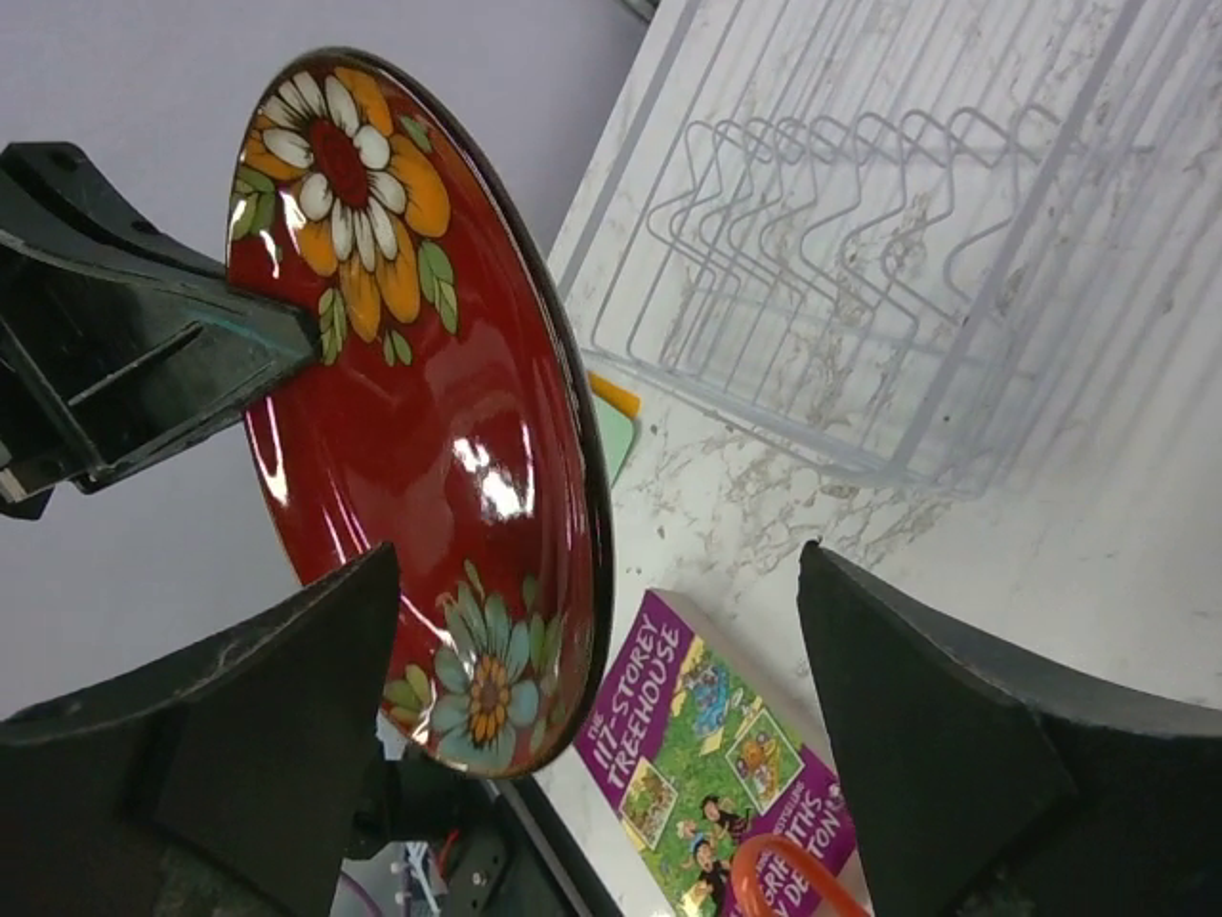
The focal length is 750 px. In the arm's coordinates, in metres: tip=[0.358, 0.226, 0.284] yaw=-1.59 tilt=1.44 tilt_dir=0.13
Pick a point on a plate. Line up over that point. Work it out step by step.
Plate: pixel (440, 438)
Where the gripper would land: (598, 564)
Error right in the image ≈ -0.030 m
Error up in the image ≈ 0.033 m
Image right, in the arm's axes = (cos(yaw), sin(yaw)) = (cos(-1.59), sin(-1.59)) = (-0.019, -1.000)
Image up, in the arm's axes = (-sin(yaw), cos(yaw)) = (1.000, -0.019)
Move = error right × image right + error up × image up = -0.030 × (-0.019, -1.000) + 0.033 × (1.000, -0.019) = (0.034, 0.029) m
Target = tip + move = (0.358, 0.226) + (0.034, 0.029) = (0.392, 0.255) m
Distance to move = √(0.034² + 0.029²) = 0.045 m
Already lined up (within 0.02 m)? 0.045 ≥ 0.02, so no
